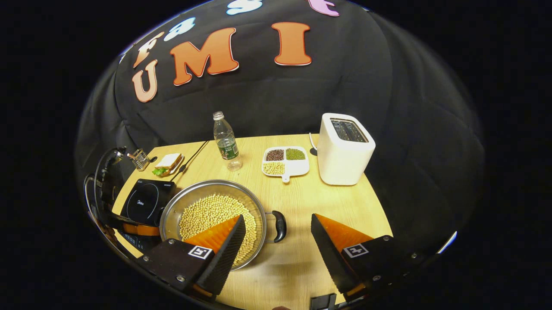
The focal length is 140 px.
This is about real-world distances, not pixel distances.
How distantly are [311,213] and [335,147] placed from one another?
189 millimetres

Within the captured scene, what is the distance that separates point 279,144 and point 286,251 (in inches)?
18.34

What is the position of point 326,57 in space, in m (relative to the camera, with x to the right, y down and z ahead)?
(0.220, -0.500, 0.423)

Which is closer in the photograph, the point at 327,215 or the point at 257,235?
the point at 257,235

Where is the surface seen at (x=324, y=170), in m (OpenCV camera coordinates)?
(0.129, 0.039, 0.356)

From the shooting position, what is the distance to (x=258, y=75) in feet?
1.654

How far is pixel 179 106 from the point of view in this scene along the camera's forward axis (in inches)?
22.91

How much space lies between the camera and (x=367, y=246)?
6.2cm

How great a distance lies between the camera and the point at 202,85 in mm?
513

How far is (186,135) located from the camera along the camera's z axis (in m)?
0.727

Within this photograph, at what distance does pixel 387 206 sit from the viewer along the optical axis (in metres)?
0.580

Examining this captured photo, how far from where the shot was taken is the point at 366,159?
0.943 ft

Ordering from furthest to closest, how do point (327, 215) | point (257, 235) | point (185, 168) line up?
point (185, 168) > point (327, 215) > point (257, 235)

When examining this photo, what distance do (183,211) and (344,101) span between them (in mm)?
819

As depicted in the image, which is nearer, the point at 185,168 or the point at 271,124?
the point at 185,168

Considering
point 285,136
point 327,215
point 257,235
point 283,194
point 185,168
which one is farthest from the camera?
point 285,136

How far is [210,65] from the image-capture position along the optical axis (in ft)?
1.430

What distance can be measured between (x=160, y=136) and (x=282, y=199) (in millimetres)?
972

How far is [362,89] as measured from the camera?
507 mm

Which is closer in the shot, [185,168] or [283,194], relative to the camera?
[283,194]

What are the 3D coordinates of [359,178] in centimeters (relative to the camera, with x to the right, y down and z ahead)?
(23.3, 6.7, 34.0)

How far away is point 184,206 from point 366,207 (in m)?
0.497

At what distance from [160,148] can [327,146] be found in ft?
3.210
